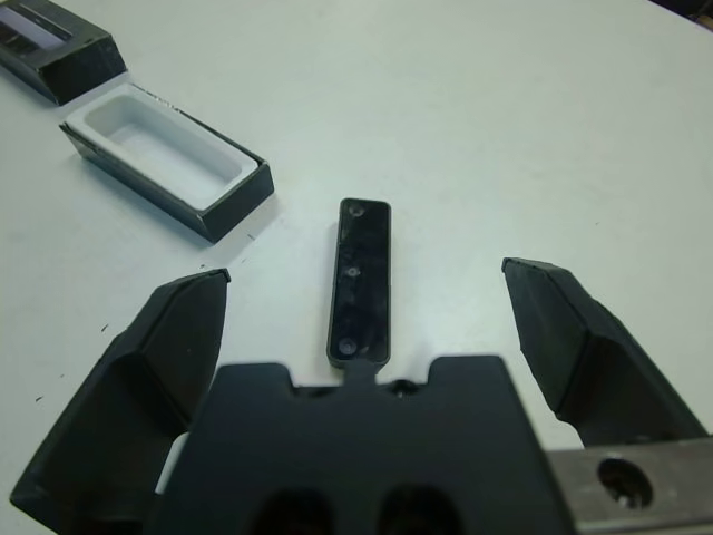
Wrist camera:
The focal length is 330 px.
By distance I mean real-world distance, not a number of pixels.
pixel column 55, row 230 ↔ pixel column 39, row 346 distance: 62 millimetres
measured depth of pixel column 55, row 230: 164 millimetres
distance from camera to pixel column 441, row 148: 224 millimetres
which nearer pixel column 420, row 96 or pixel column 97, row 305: Pixel column 97, row 305
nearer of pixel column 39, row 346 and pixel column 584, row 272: Pixel column 39, row 346
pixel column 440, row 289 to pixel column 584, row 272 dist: 87 millimetres
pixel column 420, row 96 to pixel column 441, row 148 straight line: 57 millimetres
